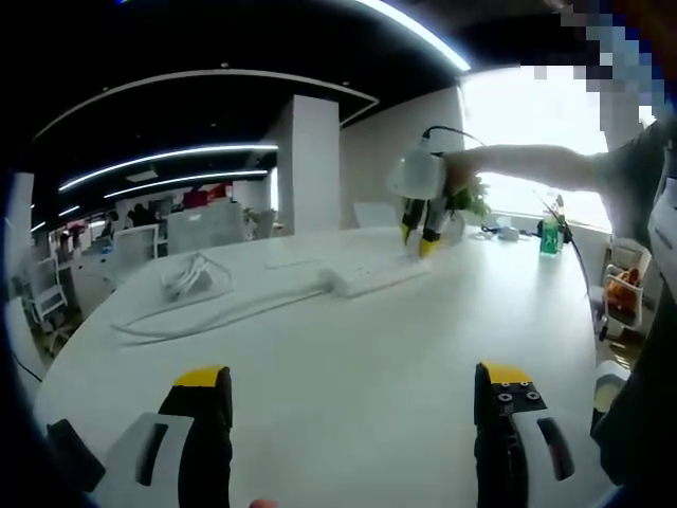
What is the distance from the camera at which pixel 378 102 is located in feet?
7.978

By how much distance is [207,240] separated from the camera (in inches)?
39.86

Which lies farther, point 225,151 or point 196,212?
point 225,151

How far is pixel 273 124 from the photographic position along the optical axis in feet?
9.112

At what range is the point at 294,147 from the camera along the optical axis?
7.967 ft

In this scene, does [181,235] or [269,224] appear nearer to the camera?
[181,235]

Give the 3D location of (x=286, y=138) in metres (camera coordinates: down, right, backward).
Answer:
(-1.595, -0.766, -2.519)

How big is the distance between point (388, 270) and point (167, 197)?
5.092 metres

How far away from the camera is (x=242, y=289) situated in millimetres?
297

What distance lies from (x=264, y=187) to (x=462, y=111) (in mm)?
3757

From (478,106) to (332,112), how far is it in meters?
1.856

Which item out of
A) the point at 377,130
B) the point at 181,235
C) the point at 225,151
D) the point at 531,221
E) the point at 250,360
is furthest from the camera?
the point at 225,151

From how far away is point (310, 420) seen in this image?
10.8cm

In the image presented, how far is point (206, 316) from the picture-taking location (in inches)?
8.50

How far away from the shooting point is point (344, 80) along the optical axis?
6.824 ft

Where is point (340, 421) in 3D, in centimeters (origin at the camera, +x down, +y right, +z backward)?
(9.5, -0.3, -10.8)

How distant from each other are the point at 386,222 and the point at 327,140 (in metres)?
1.742

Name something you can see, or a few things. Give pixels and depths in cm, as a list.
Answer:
- white desk (349, 392): 13.3 cm
